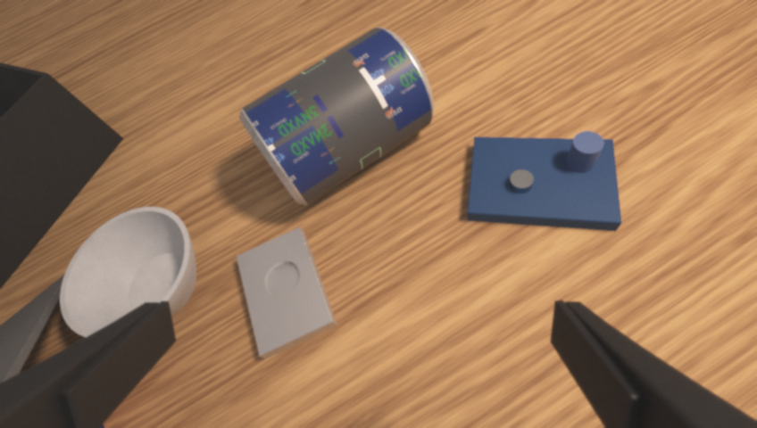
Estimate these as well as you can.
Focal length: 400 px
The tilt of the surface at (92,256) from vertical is 23°.
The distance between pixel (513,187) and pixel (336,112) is 116 mm.
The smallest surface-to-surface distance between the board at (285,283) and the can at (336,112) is 15 mm.
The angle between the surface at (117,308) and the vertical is 29°.
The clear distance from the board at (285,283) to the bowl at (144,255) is 25 mm.
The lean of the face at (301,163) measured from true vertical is 30°.
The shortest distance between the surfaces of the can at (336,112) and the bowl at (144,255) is 66 mm.
